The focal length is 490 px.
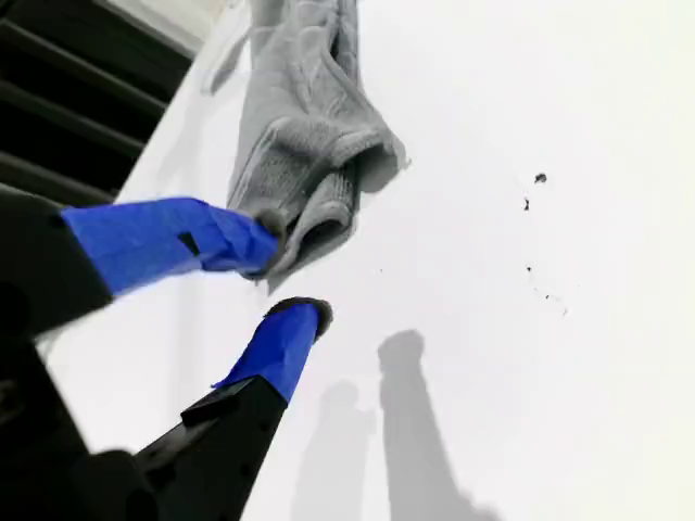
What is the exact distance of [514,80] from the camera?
15.5cm

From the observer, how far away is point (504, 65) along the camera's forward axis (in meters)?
0.16

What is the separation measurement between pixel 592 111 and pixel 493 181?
0.03 m

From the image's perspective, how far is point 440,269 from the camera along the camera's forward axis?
0.15 m

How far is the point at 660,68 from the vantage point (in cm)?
11.7

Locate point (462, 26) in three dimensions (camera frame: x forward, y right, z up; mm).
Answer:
(187, 42, 89)

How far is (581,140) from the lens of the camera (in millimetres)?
128

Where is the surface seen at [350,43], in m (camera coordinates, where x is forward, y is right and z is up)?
(0.244, -0.001, 0.107)

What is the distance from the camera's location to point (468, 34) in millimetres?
183

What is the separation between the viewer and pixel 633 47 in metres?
0.12

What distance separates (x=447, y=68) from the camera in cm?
18.6

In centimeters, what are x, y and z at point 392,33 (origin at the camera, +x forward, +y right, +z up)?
(22.6, 1.9, 10.4)

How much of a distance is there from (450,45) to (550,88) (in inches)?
2.40

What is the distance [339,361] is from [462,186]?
0.239 feet

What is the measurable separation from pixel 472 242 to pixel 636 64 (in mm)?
60

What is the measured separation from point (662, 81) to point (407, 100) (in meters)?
0.10

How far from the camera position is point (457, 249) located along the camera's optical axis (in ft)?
0.49
